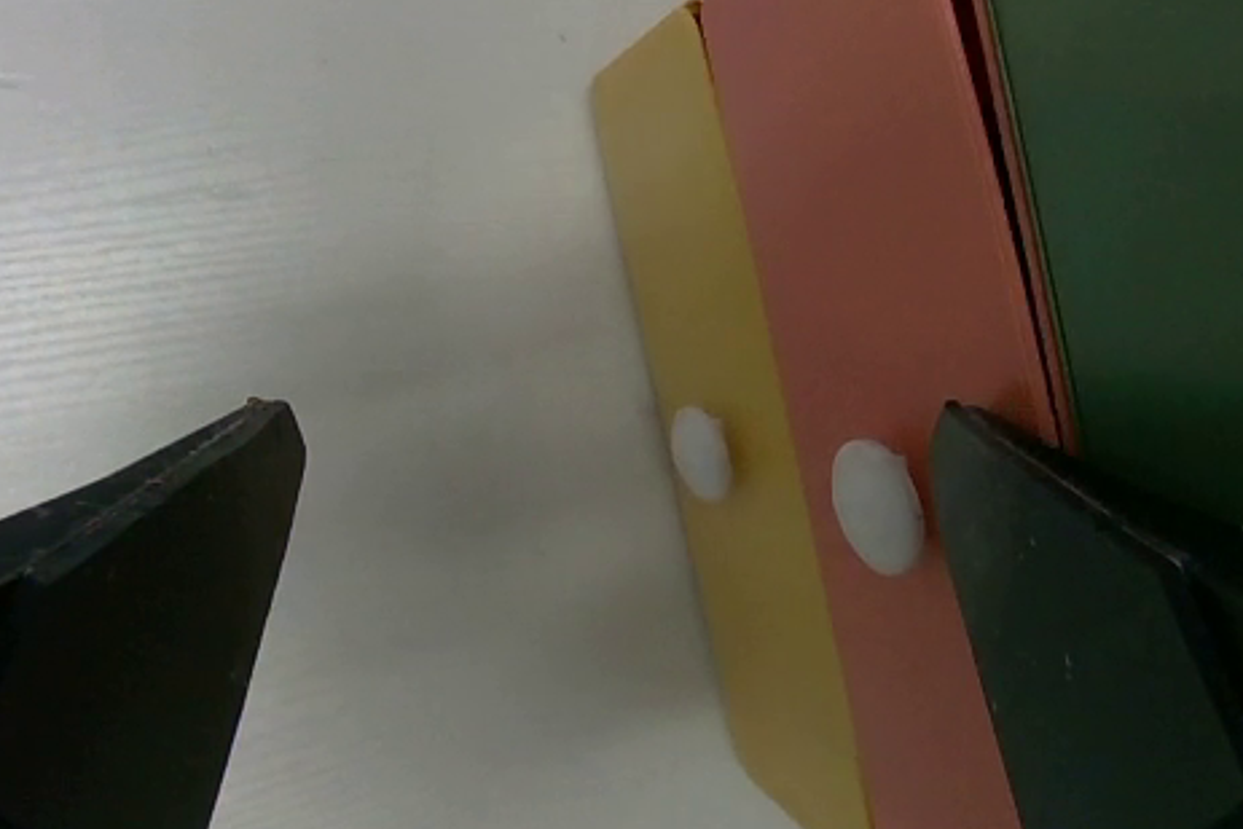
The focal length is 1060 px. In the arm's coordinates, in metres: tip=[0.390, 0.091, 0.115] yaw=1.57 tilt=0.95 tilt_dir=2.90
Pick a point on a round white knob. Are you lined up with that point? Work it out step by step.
Round white knob: at (699, 449)
Spot straight below the gripper: (463, 392)
Gap right in the picture ~ 0.043 m
Gap up in the picture ~ -0.012 m
Picture right, in the arm's axes = (cos(yaw), sin(yaw)) = (cos(1.57), sin(1.57)) = (0.001, 1.000)
Picture up, in the arm's axes = (-sin(yaw), cos(yaw)) = (-1.000, 0.001)
Move = gap right * picture right + gap up * picture up = 0.043 * (0.001, 1.000) + (-0.012) * (-1.000, 0.001) = (0.012, 0.043) m
Goal = tip + move = (0.390, 0.091) + (0.012, 0.043) = (0.402, 0.134) m
Length of the move = sqrt(0.012**2 + 0.043**2) = 0.045 m
Lined up (within 0.02 m)? 0.045 >= 0.02, so no
